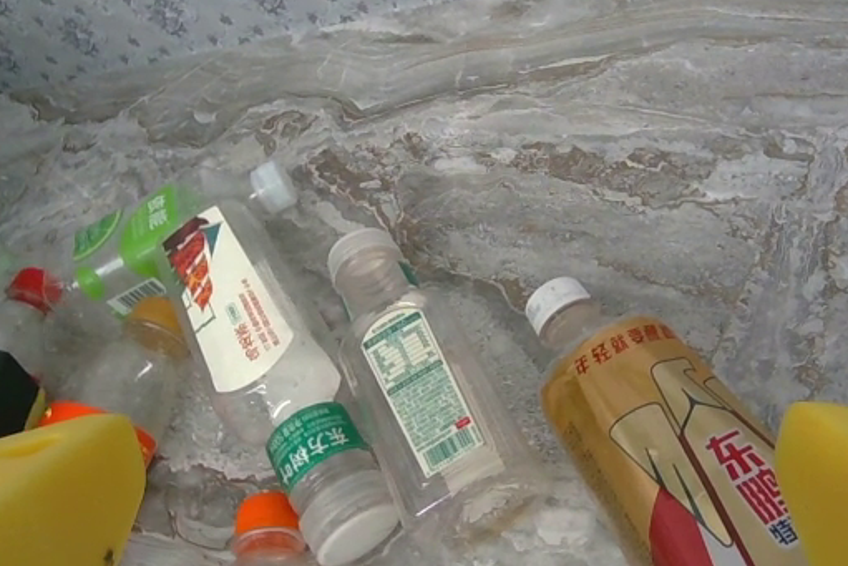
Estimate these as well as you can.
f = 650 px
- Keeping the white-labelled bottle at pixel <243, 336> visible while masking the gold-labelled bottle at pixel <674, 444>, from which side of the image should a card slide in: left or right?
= right
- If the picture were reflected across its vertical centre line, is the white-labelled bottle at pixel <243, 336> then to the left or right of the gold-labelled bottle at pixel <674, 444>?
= right
